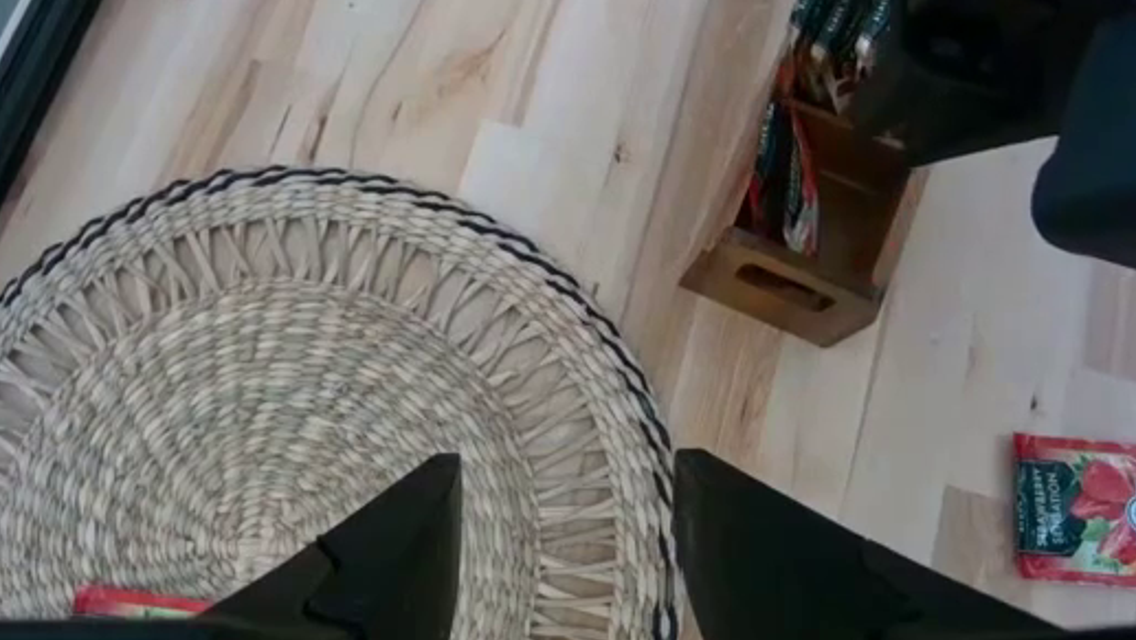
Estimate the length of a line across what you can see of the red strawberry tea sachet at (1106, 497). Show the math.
Real size ≈ 6.3 cm
Endpoints: (1099, 584), (1111, 444)
Size in pixels = √((1111 − 1099)² + (584 − 444)²) = 141 px
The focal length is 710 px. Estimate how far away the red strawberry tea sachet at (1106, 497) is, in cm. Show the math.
Depth = focal length × real size / size in pixels = 710 × 6.3 / 141 = 31.7 cm
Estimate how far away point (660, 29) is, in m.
0.375
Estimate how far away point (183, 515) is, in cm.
31.7
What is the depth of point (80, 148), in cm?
36.4
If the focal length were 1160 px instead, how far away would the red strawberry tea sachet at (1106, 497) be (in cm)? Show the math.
Depth = focal length × real size / size in pixels = 1160 × 6.3 / 141 = 51.8 cm
